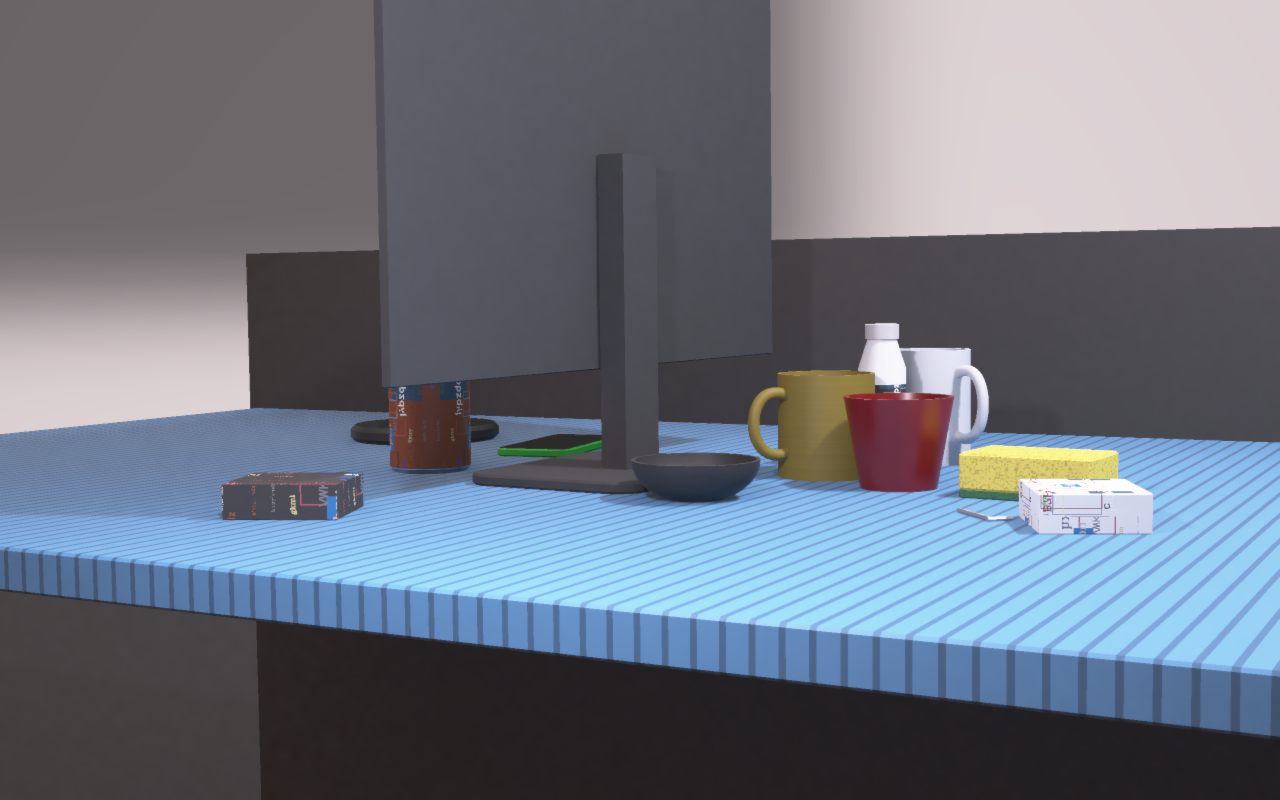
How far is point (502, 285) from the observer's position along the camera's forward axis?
1291 millimetres

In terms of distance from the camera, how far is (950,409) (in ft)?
4.331

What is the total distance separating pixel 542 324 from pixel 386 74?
26.3 cm

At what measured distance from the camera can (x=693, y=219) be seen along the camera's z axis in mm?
1549

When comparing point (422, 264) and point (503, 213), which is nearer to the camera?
point (422, 264)

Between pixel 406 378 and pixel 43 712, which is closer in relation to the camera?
pixel 406 378

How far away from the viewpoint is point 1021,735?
1.829 meters

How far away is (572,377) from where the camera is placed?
6.832 feet

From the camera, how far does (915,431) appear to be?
130.0 centimetres

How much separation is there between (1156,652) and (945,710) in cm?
116.4

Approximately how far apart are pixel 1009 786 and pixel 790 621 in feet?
3.697

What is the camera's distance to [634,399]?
1.416 metres

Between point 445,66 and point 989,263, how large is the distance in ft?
2.620

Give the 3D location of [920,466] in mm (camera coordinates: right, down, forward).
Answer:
(224, 53, 1309)

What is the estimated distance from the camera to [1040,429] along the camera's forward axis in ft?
5.891

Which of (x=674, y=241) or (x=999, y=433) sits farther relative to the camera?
(x=999, y=433)

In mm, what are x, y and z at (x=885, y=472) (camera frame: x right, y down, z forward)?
(196, 58, 1312)
